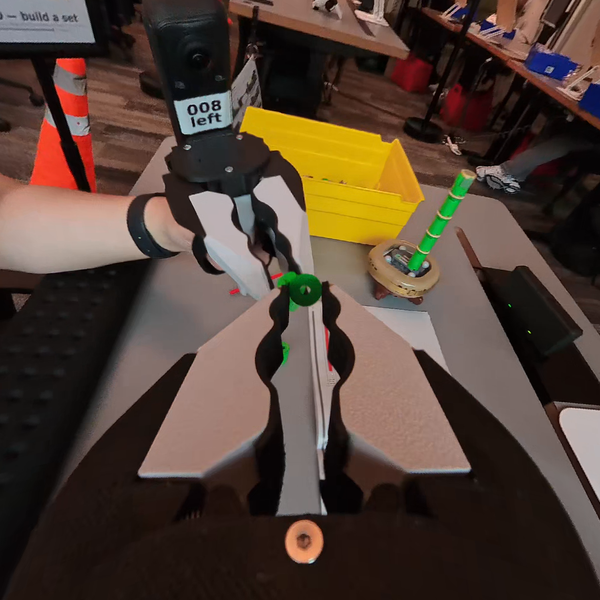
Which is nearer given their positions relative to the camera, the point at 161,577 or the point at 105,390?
the point at 161,577

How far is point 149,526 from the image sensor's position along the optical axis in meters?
0.06

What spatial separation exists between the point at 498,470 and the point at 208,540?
5.5 cm

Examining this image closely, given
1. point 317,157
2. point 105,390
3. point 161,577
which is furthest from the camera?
point 317,157

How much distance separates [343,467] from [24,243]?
40.6 centimetres

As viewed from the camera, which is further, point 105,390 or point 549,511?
point 105,390

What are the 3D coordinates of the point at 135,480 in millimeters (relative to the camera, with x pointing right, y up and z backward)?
(-32, -35, -62)

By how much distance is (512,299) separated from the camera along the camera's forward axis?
0.49m

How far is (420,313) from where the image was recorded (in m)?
0.46

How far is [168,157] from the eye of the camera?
243 mm

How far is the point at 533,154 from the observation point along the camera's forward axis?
230.0cm

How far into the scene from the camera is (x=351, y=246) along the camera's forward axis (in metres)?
0.53

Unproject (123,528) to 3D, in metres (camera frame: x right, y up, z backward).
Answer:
(-0.030, -0.039, -0.054)

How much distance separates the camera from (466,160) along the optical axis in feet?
9.46

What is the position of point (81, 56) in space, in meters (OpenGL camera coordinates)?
(-0.438, 0.487, -0.692)

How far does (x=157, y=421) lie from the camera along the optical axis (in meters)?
0.07

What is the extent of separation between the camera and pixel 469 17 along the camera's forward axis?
8.146 feet

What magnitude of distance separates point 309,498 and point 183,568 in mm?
267

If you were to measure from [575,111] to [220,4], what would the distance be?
232.5 centimetres

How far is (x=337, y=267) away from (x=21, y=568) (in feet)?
1.52

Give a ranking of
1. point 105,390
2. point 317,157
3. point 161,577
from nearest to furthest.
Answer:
point 161,577
point 105,390
point 317,157

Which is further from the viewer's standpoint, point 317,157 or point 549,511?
point 317,157

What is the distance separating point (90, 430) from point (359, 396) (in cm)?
29.9
